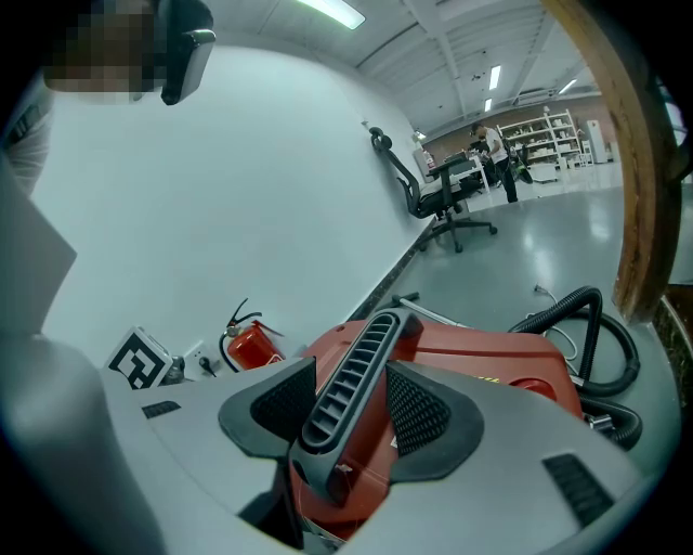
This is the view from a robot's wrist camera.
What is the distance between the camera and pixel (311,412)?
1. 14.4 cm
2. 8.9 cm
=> 2
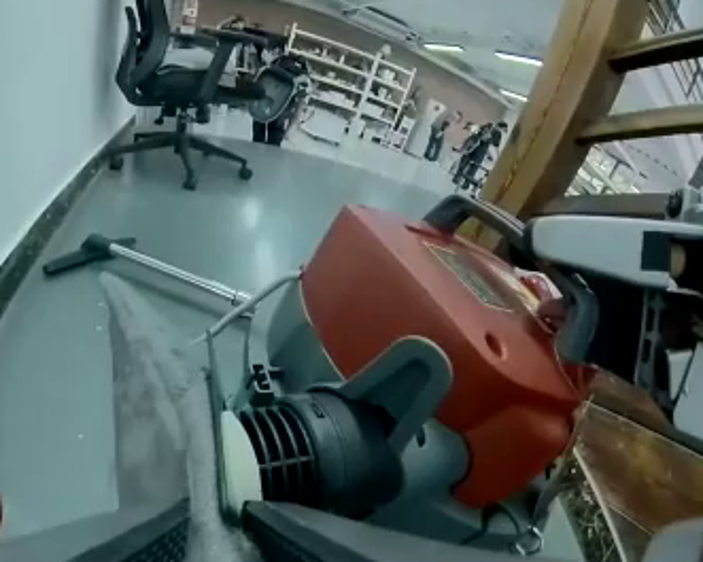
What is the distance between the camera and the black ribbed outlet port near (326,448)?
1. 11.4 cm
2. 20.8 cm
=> 1
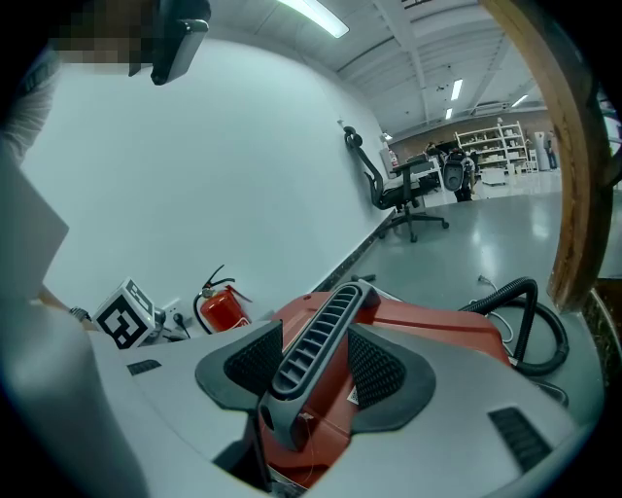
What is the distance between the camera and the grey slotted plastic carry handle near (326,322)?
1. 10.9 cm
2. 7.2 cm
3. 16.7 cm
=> 1
